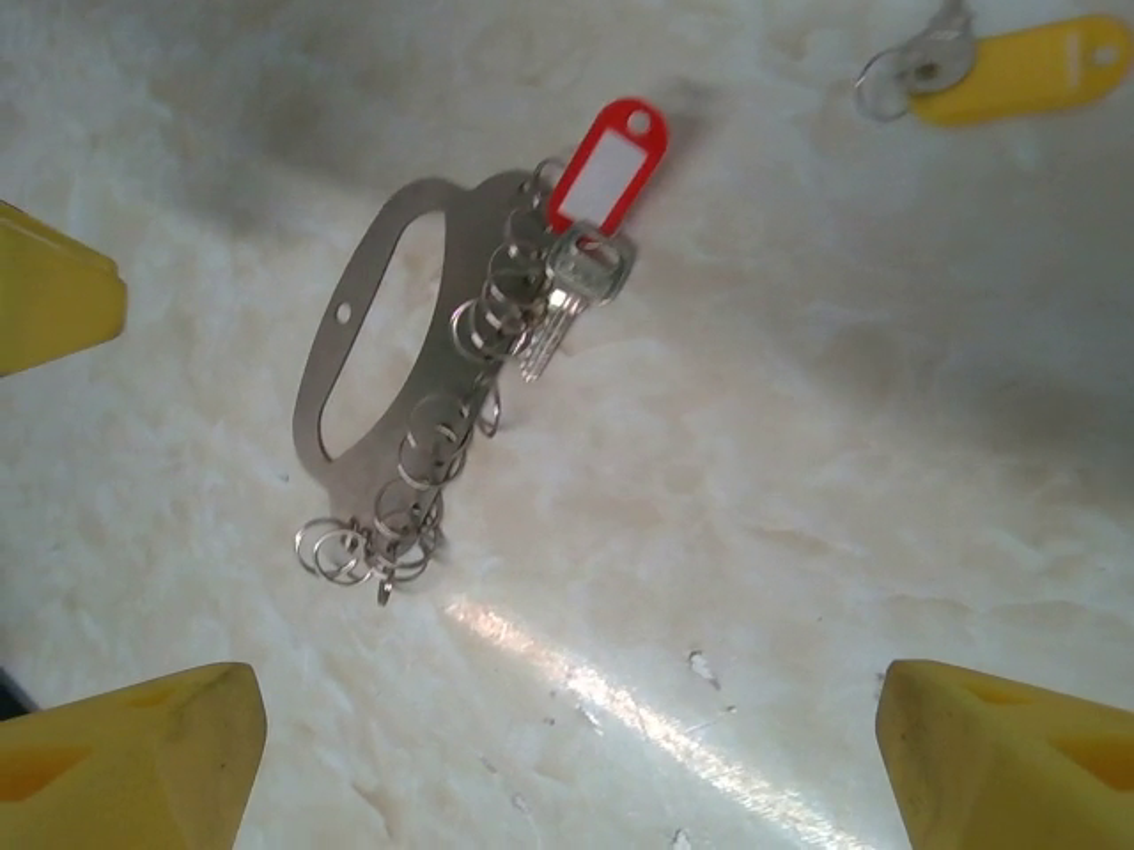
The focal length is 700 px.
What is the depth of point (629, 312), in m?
0.221
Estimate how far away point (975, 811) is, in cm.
7.3
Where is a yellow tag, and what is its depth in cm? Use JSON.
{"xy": [1017, 68], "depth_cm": 17.6}
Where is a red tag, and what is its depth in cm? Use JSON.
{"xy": [605, 169], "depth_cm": 20.6}
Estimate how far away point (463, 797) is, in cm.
24.2
